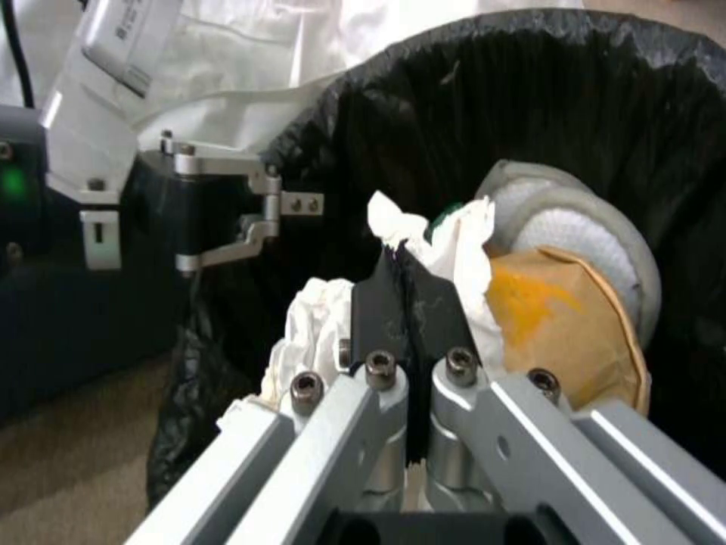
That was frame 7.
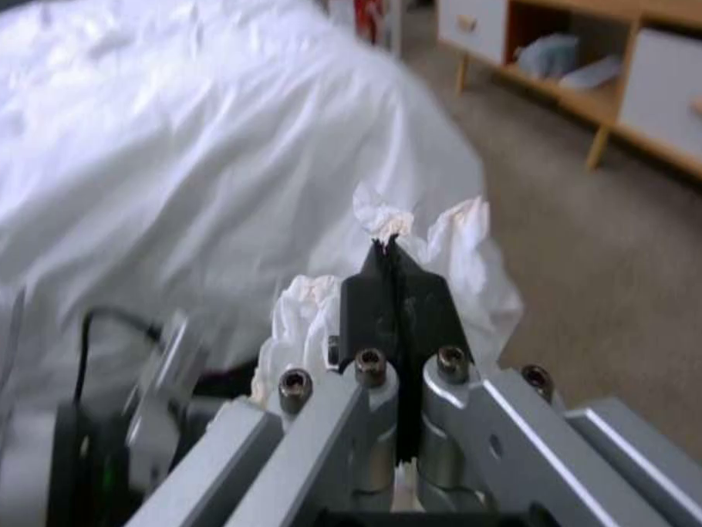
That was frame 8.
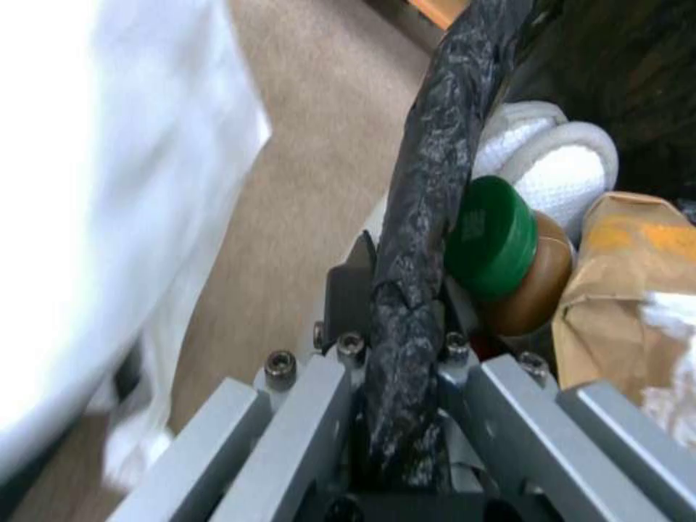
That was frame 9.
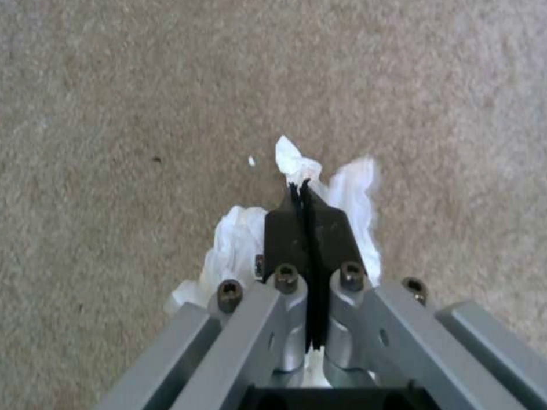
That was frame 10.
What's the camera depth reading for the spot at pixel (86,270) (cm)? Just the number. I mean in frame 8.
34.2
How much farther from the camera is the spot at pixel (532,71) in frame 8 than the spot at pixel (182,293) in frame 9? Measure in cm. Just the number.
97.5
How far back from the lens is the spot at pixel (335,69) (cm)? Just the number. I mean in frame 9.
76.9
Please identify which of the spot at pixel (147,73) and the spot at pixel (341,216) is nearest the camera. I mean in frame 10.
spot at pixel (341,216)
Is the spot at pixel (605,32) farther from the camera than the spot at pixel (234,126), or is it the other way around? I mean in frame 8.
spot at pixel (605,32)
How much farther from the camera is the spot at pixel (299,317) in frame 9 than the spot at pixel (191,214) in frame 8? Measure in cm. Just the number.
16.7
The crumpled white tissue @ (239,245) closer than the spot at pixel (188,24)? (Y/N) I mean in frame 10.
Y
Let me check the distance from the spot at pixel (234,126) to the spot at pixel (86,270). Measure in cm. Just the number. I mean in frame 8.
16.6
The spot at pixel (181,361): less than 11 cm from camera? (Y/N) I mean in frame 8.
N
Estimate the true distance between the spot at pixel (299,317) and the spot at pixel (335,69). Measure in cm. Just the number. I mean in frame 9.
45.2
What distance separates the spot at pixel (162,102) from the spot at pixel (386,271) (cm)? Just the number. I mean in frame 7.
25.3
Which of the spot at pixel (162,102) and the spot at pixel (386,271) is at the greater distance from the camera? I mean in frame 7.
spot at pixel (162,102)
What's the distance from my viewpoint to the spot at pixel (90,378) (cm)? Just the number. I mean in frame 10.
13.1
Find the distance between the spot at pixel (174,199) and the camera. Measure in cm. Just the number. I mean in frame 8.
34.3
